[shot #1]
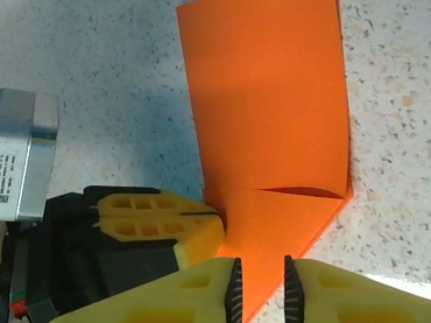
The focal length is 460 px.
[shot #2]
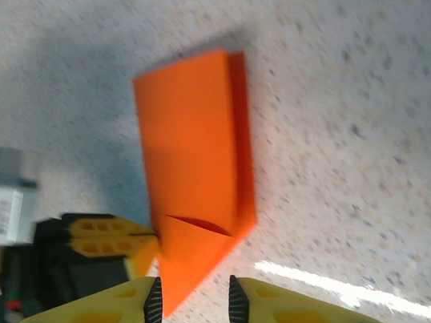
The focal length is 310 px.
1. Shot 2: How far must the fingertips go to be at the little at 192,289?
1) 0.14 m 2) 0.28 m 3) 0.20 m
1
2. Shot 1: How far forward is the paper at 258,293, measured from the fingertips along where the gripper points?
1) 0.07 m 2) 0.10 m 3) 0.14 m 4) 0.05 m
2
